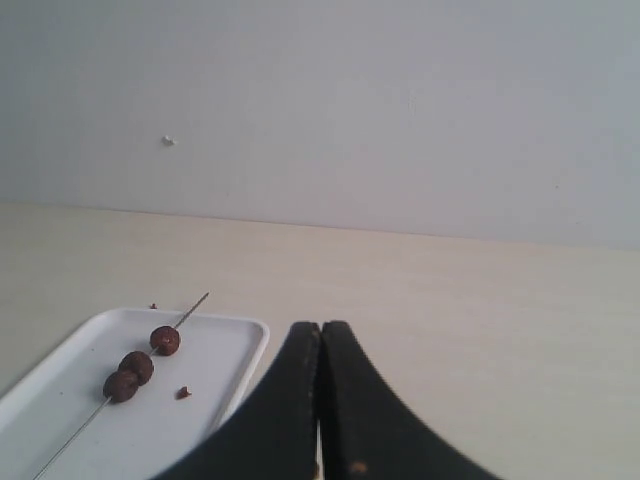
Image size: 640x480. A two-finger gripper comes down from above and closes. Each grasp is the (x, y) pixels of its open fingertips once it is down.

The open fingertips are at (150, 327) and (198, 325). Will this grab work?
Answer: No

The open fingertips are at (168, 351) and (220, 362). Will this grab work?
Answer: No

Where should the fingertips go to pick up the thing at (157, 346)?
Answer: [[140, 347], [191, 345]]

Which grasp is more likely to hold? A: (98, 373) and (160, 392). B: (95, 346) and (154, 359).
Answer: A

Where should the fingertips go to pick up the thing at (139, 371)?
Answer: [[110, 371], [155, 387]]

